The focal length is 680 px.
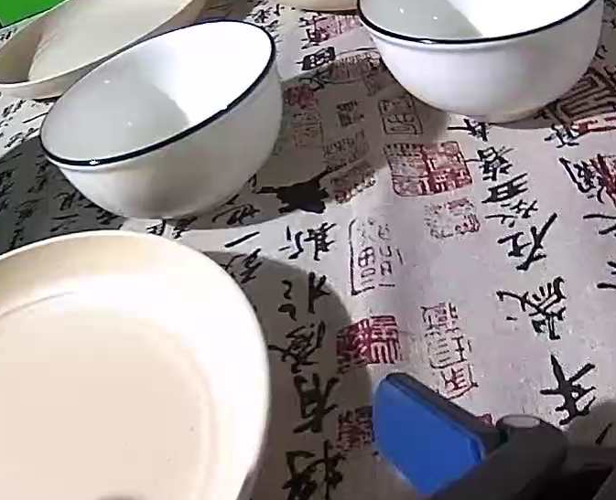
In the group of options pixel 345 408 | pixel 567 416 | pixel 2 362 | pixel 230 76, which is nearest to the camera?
pixel 567 416

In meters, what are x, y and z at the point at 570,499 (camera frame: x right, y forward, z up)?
(0.039, 0.088, -0.035)

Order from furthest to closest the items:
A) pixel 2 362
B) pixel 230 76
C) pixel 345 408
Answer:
1. pixel 230 76
2. pixel 2 362
3. pixel 345 408

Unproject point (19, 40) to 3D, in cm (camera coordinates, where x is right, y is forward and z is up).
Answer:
(-25.5, 55.3, 19.1)

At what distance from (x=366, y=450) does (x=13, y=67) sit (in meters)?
0.48

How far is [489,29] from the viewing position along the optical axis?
1.124 ft

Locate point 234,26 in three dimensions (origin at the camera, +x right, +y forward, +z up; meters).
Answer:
(-0.034, 0.327, 0.112)

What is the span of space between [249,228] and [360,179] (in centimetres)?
5.4

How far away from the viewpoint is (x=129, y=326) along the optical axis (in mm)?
271

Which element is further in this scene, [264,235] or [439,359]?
[264,235]

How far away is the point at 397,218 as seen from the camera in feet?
0.92

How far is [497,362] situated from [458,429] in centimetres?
11.5

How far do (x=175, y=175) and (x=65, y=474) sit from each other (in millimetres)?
127

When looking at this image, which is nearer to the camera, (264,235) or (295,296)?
(295,296)

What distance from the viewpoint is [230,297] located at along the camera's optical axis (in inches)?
9.01

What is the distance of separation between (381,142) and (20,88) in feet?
0.94

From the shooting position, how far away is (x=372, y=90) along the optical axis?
362mm

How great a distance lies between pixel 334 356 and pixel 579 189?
0.397 ft

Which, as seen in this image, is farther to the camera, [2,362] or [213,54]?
[213,54]

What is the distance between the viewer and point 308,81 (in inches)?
15.31

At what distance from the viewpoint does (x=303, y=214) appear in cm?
30.2

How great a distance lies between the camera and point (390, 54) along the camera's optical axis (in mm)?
285

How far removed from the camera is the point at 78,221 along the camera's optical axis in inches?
13.62
